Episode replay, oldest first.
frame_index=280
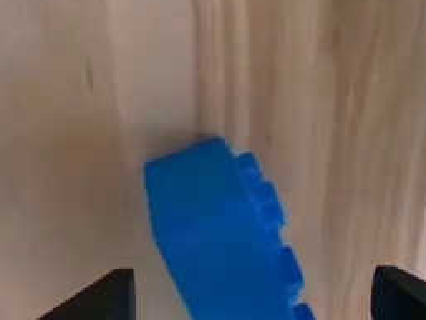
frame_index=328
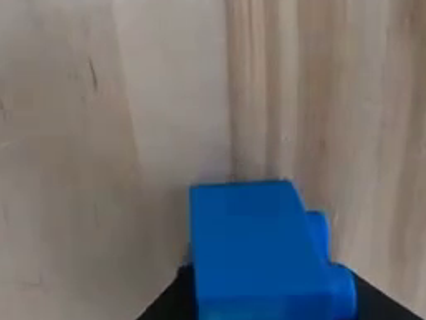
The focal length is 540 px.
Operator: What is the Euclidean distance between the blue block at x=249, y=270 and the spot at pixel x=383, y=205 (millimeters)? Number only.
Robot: 44
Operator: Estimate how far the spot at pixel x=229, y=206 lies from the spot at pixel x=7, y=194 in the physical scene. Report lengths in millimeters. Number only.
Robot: 42
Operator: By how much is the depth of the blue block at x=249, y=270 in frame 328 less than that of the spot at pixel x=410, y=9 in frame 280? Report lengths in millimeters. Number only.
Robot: 47
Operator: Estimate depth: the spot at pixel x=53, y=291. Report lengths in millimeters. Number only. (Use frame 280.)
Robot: 133
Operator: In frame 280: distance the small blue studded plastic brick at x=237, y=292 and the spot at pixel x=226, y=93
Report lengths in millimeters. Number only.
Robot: 45
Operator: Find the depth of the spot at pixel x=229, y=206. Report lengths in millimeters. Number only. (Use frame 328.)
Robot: 92
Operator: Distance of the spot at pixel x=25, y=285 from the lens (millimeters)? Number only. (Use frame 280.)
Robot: 131
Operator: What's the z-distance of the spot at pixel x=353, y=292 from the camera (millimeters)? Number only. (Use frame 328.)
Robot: 82
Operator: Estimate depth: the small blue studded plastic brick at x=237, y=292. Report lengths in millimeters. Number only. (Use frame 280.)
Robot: 101
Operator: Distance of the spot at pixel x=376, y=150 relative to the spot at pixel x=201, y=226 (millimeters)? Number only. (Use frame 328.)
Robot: 39
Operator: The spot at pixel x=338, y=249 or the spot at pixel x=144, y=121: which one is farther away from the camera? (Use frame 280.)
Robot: spot at pixel x=338, y=249
